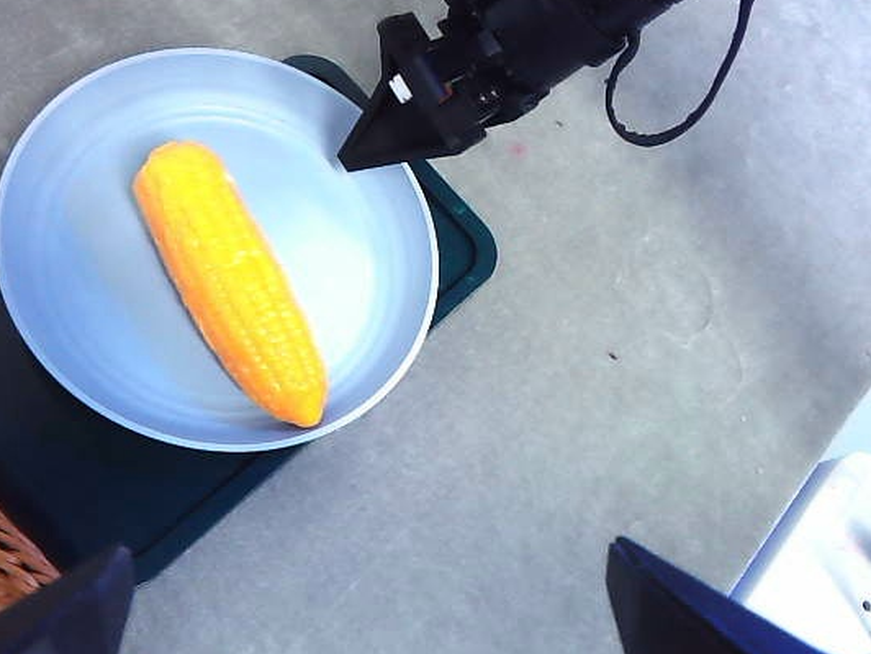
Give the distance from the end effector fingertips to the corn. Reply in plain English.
roughly 22.5 cm
